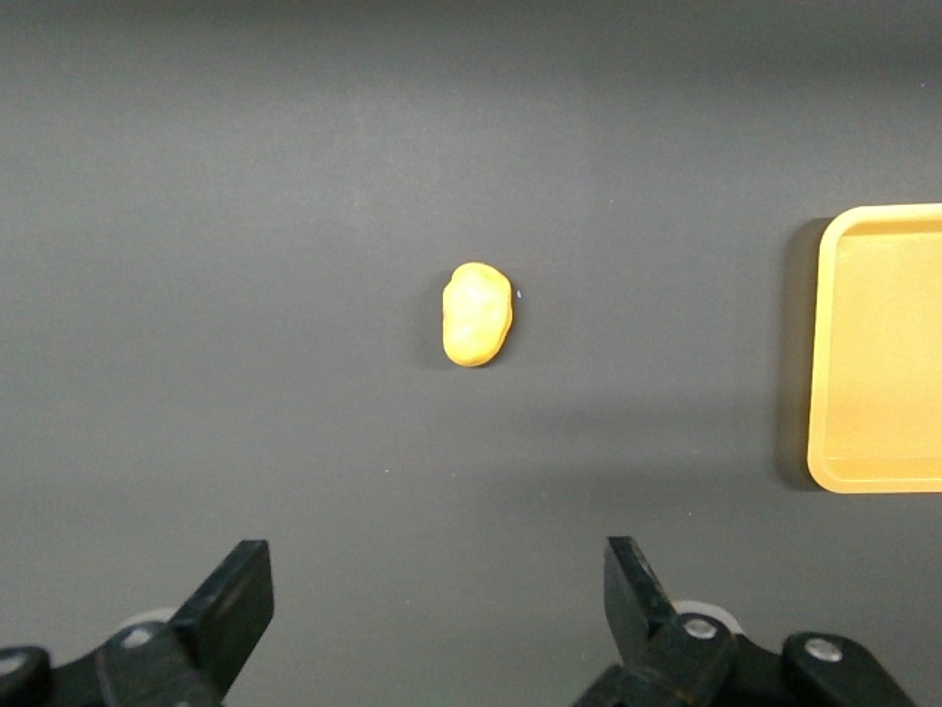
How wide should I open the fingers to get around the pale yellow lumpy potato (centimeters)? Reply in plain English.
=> My estimate is 6.0cm.
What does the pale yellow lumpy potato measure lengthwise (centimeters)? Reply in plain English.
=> Roughly 9.0cm at its longest.
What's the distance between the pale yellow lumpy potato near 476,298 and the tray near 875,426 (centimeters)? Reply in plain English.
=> Straight line: 40.4cm.
